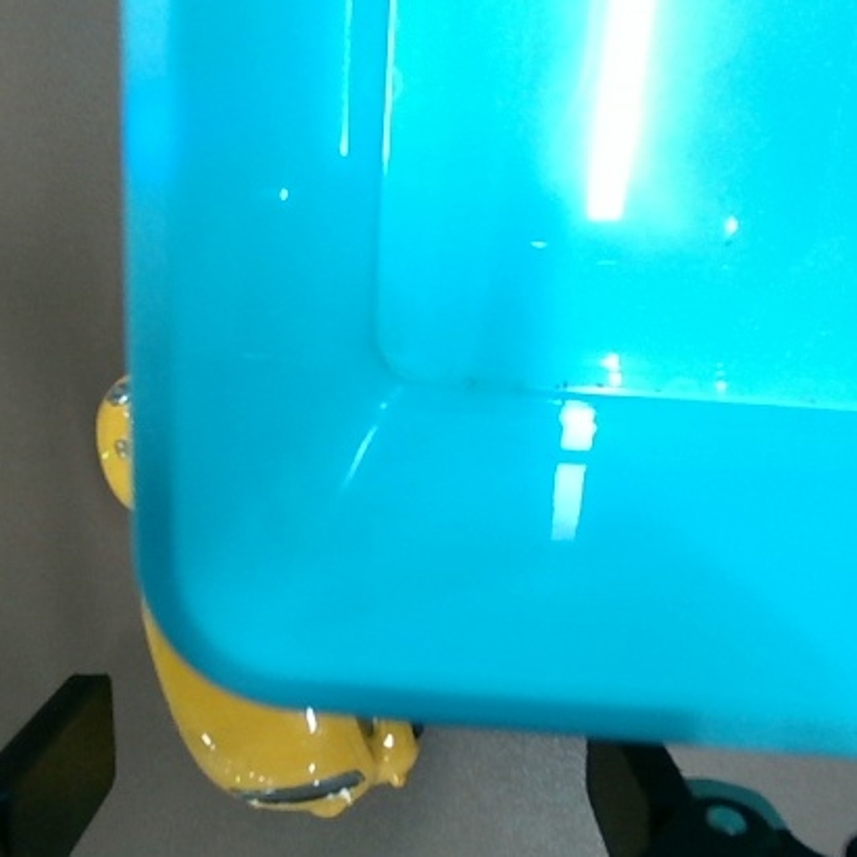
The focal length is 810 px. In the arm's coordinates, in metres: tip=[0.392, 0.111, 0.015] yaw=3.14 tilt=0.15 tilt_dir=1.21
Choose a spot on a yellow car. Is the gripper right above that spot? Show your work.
Yellow car: pixel (278, 757)
Going straight down, the gripper lands at: (352, 727)
Error right in the image ~ -0.014 m
Error up in the image ~ -0.003 m
Image right, in the arm's axes = (cos(yaw), sin(yaw)) = (cos(3.14), sin(3.14)) = (-1.000, 0.002)
Image up, in the arm's axes = (-sin(yaw), cos(yaw)) = (-0.002, -1.000)
Move = error right * image right + error up * image up = -0.014 * (-1.000, 0.002) + (-0.003) * (-0.002, -1.000) = (0.014, 0.003) m
New position = tip + move = (0.392, 0.111) + (0.014, 0.003) = (0.406, 0.114) m
Distance to move = sqrt(0.014**2 + 0.003**2) = 0.014 m
Lined up (within 0.02 m)? 0.014 < 0.02, so yes
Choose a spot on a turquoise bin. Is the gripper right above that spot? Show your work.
Turquoise bin: pixel (597, 261)
Going straight down, the gripper lands at: (352, 727)
Error right in the image ~ 0.050 m
Error up in the image ~ 0.092 m
Image right, in the arm's axes = (cos(yaw), sin(yaw)) = (cos(3.14), sin(3.14)) = (-1.000, 0.002)
Image up, in the arm's axes = (-sin(yaw), cos(yaw)) = (-0.002, -1.000)
Move = error right * image right + error up * image up = 0.050 * (-1.000, 0.002) + 0.092 * (-0.002, -1.000) = (-0.050, -0.092) m
New position = tip + move = (0.392, 0.111) + (-0.050, -0.092) = (0.342, 0.019) m
Distance to move = sqrt((-0.050)**2 + (-0.092)**2) = 0.105 m
Lined up (within 0.02 m)? 0.105 >= 0.02, so no
